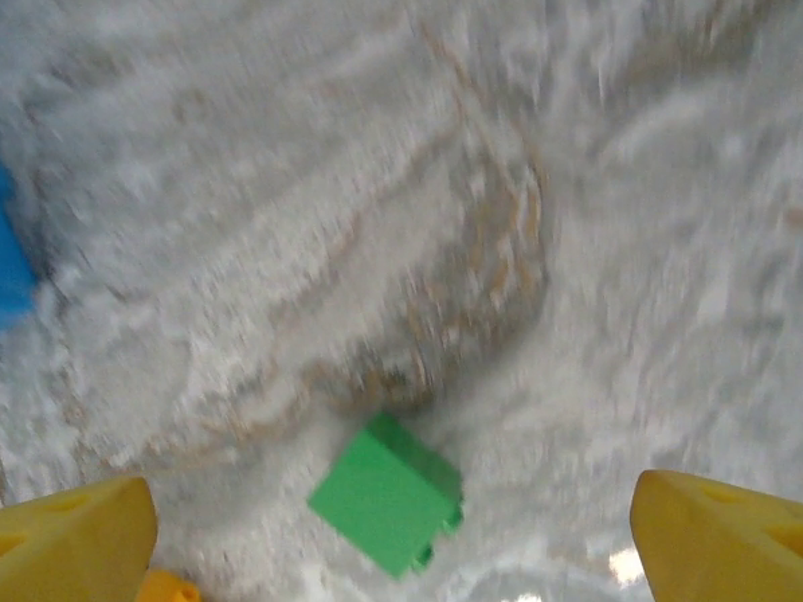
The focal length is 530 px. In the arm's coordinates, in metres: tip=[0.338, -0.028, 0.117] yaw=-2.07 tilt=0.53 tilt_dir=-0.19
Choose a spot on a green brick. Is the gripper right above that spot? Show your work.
Green brick: at (387, 491)
Where the gripper would land: (442, 414)
Offset right in the image ~ -0.015 m
Offset up in the image ~ -0.020 m
Image right, in the arm's axes = (cos(yaw), sin(yaw)) = (cos(-2.07), sin(-2.07)) = (-0.479, -0.878)
Image up, in the arm's axes = (-sin(yaw), cos(yaw)) = (0.878, -0.479)
Move = offset right * image right + offset up * image up = -0.015 * (-0.479, -0.878) + (-0.020) * (0.878, -0.479) = (-0.010, 0.023) m
New position = tip + move = (0.338, -0.028) + (-0.010, 0.023) = (0.328, -0.005) m
Length of the move = sqrt((-0.010)**2 + 0.023**2) = 0.025 m
Lined up (within 0.02 m)? 0.025 >= 0.02, so no
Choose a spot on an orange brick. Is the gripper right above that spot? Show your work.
Orange brick: at (172, 599)
Where the gripper would land: (442, 414)
Offset right in the image ~ -0.102 m
Offset up in the image ~ -0.068 m
Image right, in the arm's axes = (cos(yaw), sin(yaw)) = (cos(-2.07), sin(-2.07)) = (-0.479, -0.878)
Image up, in the arm's axes = (-sin(yaw), cos(yaw)) = (0.878, -0.479)
Move = offset right * image right + offset up * image up = -0.102 * (-0.479, -0.878) + (-0.068) * (0.878, -0.479) = (-0.011, 0.122) m
New position = tip + move = (0.338, -0.028) + (-0.011, 0.122) = (0.327, 0.094) m
Length of the move = sqrt((-0.011)**2 + 0.122**2) = 0.122 m
Lined up (within 0.02 m)? 0.122 >= 0.02, so no
